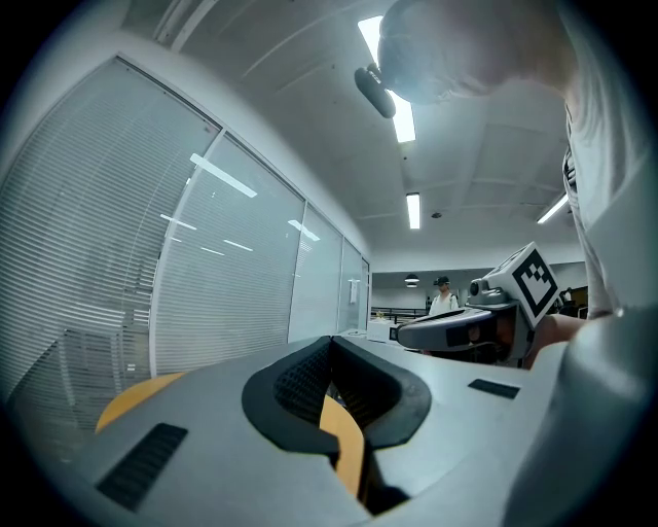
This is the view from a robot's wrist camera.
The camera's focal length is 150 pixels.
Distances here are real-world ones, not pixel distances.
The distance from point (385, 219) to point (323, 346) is 3.9 meters.
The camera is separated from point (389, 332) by 1.9 meters.
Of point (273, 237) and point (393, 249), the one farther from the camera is point (393, 249).
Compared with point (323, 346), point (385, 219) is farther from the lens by 3.5 meters.
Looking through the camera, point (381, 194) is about 2.8 meters away.
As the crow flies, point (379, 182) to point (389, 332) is 2.5 meters.
